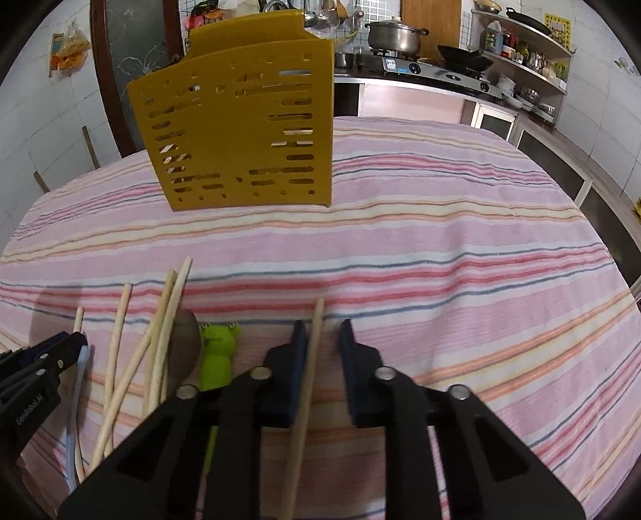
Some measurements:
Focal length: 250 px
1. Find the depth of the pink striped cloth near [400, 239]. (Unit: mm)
166 millimetres
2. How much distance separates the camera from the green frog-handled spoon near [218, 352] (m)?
0.108 metres
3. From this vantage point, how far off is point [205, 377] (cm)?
9.9 centimetres
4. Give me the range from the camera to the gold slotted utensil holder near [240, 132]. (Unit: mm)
149 millimetres
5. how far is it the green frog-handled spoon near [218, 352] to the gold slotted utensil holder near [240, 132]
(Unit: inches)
5.6 inches
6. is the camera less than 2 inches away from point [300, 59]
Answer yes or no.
no
